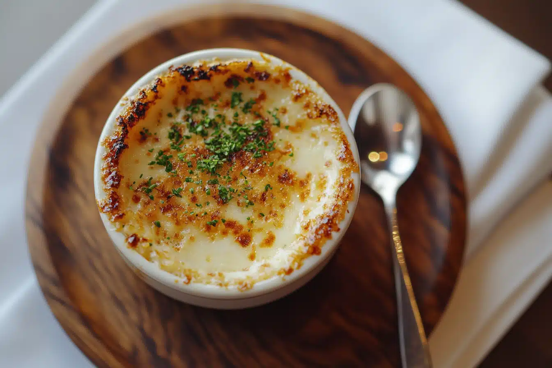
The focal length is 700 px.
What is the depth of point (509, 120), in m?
0.318
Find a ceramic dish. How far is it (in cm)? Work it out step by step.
Position in the image: (217, 291)
Opposite edges: (211, 51), (231, 307)
Size in the image = √((231 − 211)² + (307 − 51)²) = 257 px
True size ≈ 9.0 cm
Depth = focal length × true size ÷ size in the image = 700 × 9.0 ÷ 257 = 24.5 cm
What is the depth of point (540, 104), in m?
0.324
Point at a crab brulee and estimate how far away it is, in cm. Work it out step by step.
Position in the image: (228, 172)
Opposite edges: (102, 174), (356, 172)
Size in the image = √((356 − 102)² + (174 − 172)²) = 254 px
True size ≈ 9.5 cm
Depth = focal length × true size ÷ size in the image = 700 × 9.5 ÷ 254 = 26.2 cm
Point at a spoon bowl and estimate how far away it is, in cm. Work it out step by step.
Position in the image: (386, 137)
Opposite edges: (382, 83), (389, 200)
Size in the image = √((389 − 382)² + (200 − 83)²) = 117 px
True size ≈ 5.0 cm
Depth = focal length × true size ÷ size in the image = 700 × 5.0 ÷ 117 = 29.9 cm
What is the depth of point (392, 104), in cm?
29.8
